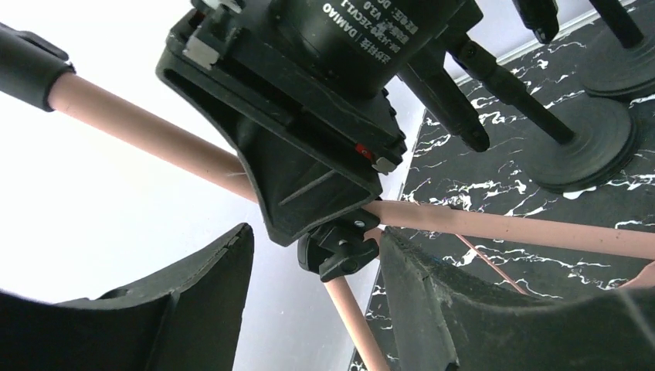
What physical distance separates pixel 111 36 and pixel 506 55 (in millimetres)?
613

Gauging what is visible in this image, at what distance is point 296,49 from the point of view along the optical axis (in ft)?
0.366

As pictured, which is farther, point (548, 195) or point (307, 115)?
point (548, 195)

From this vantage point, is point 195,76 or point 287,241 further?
point 287,241

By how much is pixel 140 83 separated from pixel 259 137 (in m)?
0.426

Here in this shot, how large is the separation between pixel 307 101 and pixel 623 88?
384 mm

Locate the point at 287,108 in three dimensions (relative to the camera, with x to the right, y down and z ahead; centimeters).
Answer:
(-1.2, -2.9, 12.0)

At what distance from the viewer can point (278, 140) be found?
0.138 metres

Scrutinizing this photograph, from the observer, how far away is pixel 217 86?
0.111 meters

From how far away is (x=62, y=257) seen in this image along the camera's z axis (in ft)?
1.349

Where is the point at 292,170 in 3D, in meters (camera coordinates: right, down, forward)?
(-0.013, -0.008, 0.152)

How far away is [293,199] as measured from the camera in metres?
0.166

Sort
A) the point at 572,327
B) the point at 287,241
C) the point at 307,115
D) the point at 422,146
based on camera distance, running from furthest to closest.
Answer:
the point at 422,146 > the point at 287,241 > the point at 307,115 > the point at 572,327

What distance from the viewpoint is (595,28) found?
1.340 ft

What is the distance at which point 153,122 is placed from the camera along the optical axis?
0.160 m

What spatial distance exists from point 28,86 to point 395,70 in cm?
14.8

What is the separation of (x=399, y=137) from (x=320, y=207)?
0.056m

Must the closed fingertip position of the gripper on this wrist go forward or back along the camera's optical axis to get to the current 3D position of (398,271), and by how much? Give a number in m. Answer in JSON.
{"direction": "back", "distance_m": 0.038}

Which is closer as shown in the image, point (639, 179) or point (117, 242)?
point (639, 179)

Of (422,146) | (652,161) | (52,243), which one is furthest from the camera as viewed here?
(422,146)

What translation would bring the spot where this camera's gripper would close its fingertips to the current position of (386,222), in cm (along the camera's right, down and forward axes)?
(3.8, 0.1, 3.2)

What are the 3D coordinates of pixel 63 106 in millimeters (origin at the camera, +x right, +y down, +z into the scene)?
(-111, -36, 142)

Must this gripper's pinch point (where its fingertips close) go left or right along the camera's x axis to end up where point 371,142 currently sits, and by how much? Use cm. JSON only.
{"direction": "right", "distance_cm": 2.1}

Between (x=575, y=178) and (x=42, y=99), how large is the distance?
1.388ft

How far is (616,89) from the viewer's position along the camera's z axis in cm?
33.6

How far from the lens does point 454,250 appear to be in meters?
0.447

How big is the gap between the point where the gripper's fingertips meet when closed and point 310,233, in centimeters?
3.9
